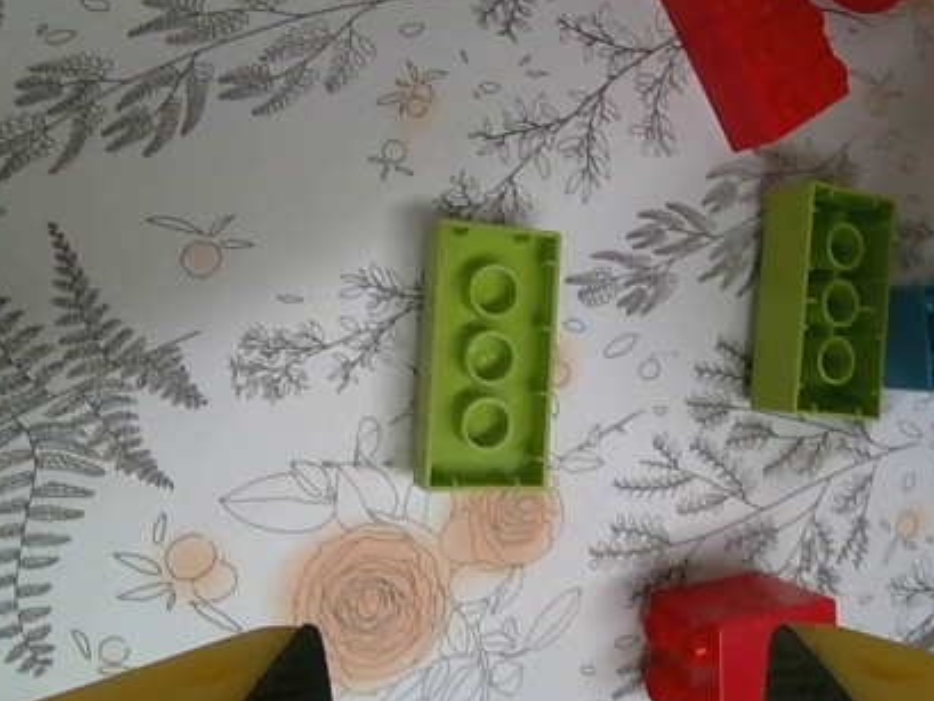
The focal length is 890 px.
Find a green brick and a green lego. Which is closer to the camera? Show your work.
Green brick: pixel (825, 236), depth ≈ 24.6 cm
Green lego: pixel (489, 311), depth ≈ 21.7 cm
Compare the depths: 21.7 < 24.6
Closer to the camera: green lego
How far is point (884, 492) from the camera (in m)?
0.28
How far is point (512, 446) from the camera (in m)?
0.22
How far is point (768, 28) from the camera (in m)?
0.23
